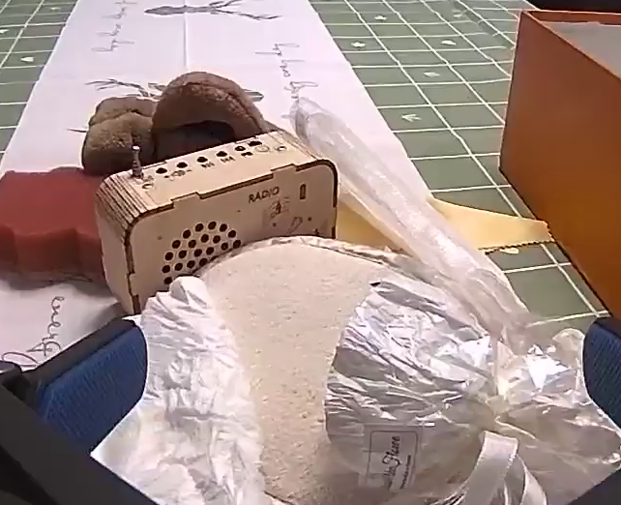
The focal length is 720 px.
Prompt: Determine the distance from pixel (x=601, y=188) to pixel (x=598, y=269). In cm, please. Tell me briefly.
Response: About 4.6 cm, straight-line.

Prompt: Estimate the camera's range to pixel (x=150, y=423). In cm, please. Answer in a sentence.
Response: The camera is 25.8 cm from pixel (x=150, y=423).

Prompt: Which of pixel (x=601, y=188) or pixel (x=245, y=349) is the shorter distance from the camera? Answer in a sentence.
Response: Pixel (x=245, y=349) is nearer.

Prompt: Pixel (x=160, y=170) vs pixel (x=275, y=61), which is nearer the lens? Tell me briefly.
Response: Pixel (x=160, y=170), by the look of it.

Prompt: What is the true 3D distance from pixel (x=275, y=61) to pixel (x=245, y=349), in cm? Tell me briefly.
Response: Straight line: 44.4 cm.

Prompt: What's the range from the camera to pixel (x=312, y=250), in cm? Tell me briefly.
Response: About 32.9 cm from the camera.

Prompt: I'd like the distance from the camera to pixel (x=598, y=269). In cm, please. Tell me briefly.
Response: 37.8 cm from the camera.

